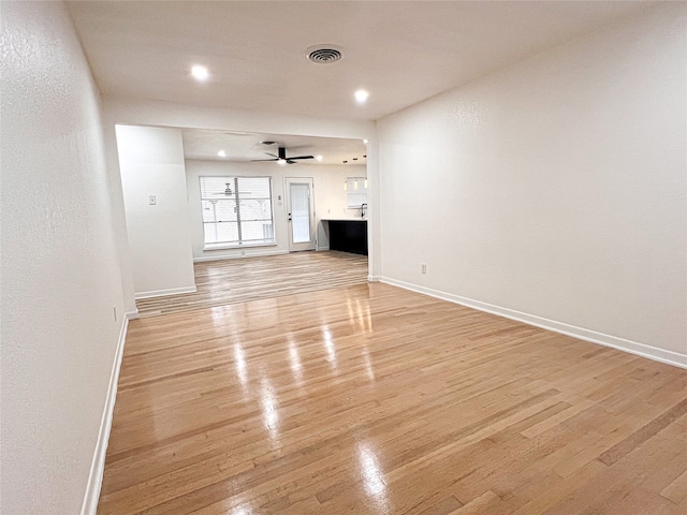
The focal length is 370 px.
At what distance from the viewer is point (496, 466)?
1609 mm

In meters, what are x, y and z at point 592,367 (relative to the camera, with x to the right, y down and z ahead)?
(1.68, 0.74, 2.53)

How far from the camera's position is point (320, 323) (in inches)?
144

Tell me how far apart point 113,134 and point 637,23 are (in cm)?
450

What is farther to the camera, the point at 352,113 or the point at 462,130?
the point at 352,113

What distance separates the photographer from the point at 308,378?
8.18 ft

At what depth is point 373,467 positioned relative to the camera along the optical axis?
5.32 feet

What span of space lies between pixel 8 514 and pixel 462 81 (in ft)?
13.6

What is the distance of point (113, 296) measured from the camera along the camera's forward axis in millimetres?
2986

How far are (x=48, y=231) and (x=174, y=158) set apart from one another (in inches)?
154

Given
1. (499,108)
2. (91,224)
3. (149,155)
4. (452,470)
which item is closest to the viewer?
(452,470)

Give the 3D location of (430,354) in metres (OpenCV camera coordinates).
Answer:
(0.66, 0.73, 2.82)

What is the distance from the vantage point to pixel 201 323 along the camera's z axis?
149 inches

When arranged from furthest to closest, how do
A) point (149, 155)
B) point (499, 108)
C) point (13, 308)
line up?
point (149, 155)
point (499, 108)
point (13, 308)

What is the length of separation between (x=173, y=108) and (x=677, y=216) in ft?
14.8

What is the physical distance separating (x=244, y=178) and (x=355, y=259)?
3290 mm

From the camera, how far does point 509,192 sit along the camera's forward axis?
3.51 metres

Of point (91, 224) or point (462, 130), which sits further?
point (462, 130)

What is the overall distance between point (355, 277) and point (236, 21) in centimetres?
410

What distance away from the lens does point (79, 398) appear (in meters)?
1.46

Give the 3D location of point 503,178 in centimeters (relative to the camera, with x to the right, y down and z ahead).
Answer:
(151, -74, 354)

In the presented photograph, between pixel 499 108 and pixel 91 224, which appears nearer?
pixel 91 224

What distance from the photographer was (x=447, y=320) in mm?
3650
